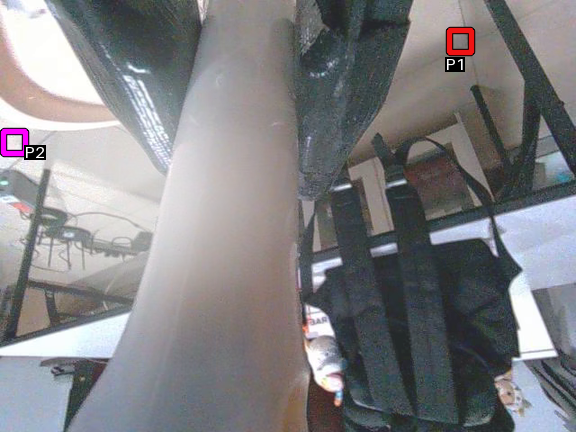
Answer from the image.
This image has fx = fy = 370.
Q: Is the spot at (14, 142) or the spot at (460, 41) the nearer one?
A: the spot at (460, 41)
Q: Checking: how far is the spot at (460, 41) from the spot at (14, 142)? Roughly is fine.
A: approximately 135 cm
